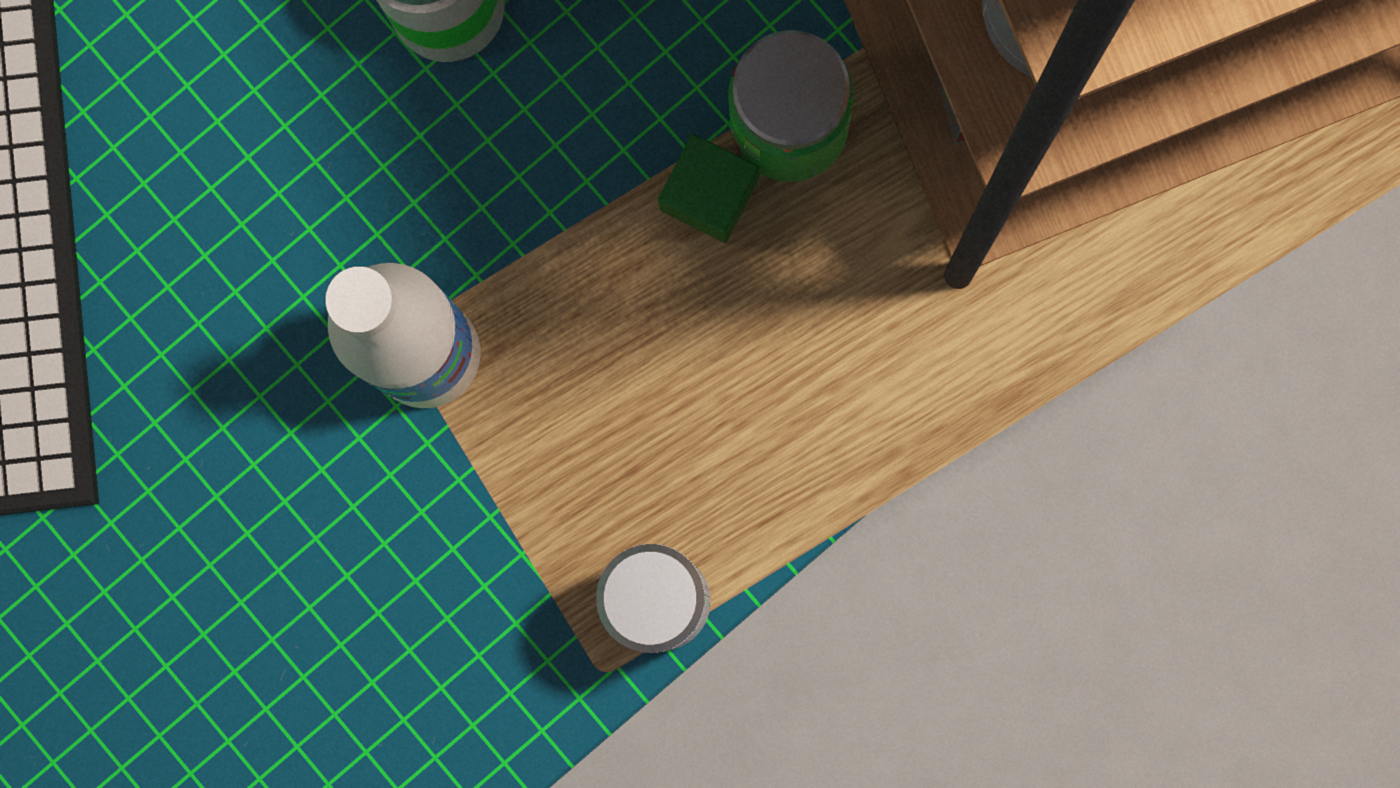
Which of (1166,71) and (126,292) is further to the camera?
(126,292)

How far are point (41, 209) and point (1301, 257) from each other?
4.256 feet

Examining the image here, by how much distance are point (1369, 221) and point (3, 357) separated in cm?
136.5

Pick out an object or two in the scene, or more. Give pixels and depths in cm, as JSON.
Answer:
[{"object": "bottle", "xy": [402, 334], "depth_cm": 123.0}, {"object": "can", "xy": [652, 598], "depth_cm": 125.8}]

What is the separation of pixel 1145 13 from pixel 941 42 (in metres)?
0.234

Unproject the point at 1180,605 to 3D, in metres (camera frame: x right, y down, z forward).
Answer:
(0.429, 0.189, 2.311)

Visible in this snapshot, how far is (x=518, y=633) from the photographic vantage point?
1.392 m

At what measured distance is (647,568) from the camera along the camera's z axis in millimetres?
1260

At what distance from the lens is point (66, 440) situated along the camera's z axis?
1.391 meters

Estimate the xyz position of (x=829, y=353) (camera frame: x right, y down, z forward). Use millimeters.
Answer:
(70, -22, 1401)

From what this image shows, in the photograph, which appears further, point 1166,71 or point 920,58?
point 920,58

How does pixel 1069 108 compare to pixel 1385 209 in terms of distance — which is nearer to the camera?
pixel 1069 108

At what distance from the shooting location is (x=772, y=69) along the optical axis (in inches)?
51.72

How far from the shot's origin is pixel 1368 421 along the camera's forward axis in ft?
7.617

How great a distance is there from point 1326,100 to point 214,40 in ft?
1.996

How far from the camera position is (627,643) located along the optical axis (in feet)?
4.129

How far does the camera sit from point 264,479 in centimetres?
140.3

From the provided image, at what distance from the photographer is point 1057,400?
2331mm
